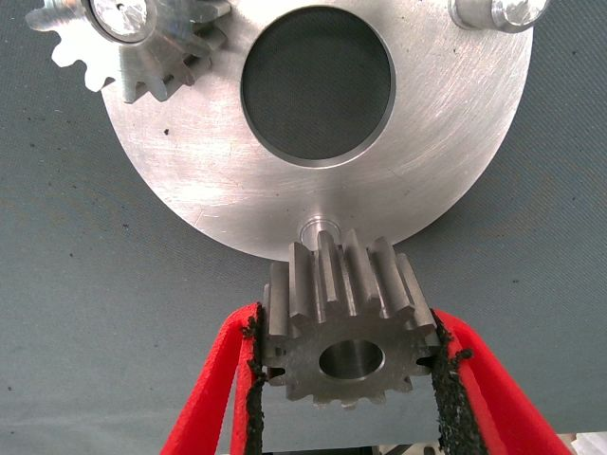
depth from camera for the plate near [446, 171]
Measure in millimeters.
135
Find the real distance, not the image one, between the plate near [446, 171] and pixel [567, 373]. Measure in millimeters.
176
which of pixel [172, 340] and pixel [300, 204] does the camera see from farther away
pixel [172, 340]
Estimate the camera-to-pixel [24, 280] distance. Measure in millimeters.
158
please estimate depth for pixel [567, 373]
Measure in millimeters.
223
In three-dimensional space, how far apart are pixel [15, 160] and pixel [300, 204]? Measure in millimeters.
102
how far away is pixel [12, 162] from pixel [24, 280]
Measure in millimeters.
57
